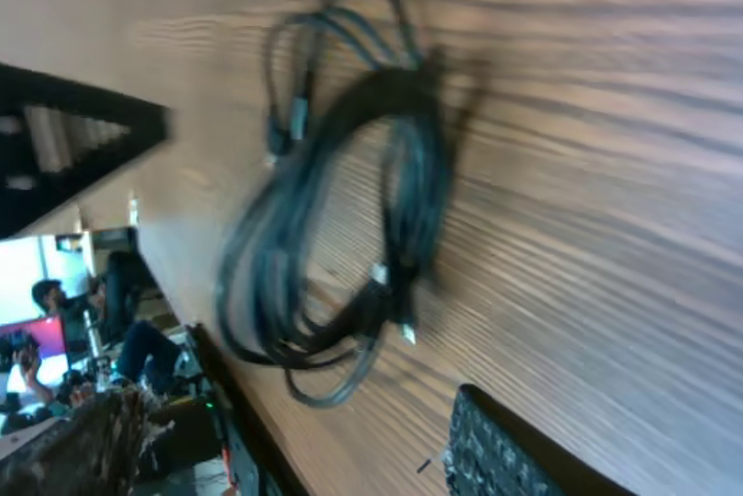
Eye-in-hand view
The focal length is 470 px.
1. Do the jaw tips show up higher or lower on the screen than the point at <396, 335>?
In the camera image, the jaw tips appear lower than the point at <396, 335>.
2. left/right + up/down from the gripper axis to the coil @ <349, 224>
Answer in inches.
It's 1.0 inches right and 1.5 inches down.
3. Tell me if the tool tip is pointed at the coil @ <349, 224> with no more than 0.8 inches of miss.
No
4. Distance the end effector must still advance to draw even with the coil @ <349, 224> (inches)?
Around 7.2 inches to go.
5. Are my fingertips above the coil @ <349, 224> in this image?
No.
